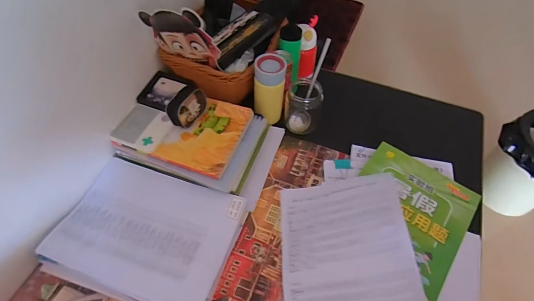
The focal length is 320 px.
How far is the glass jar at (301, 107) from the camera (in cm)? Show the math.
Opposite edges: (308, 79), (298, 134)
Actual size ≈ 12.5 cm
Apparent size = √((308 - 298)² + (134 - 79)²) = 56 px
Depth = focal length × actual size / apparent size = 320 × 12.5 / 56 = 71.4 cm
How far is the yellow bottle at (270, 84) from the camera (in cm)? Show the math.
Opposite edges: (271, 52), (269, 124)
Actual size ≈ 15.6 cm
Apparent size = √((271 - 269)² + (124 - 52)²) = 72 px
Depth = focal length × actual size / apparent size = 320 × 15.6 / 72 = 69.3 cm
